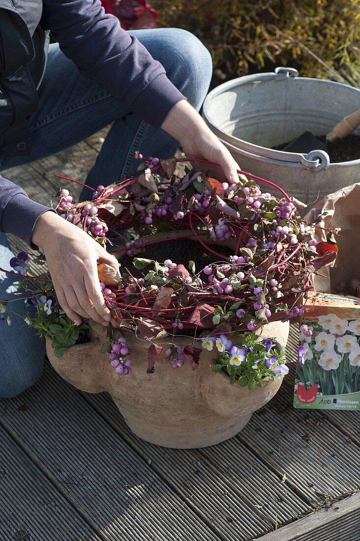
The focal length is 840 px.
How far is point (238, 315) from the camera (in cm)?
119.3
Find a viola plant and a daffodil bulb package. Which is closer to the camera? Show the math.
Viola plant: at (248, 359), depth ≈ 119.9 cm
Daffodil bulb package: at (328, 353), depth ≈ 143.8 cm
Comparison: 119.9 < 143.8
Closer: viola plant
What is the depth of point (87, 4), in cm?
143.5
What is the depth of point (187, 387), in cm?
125.7
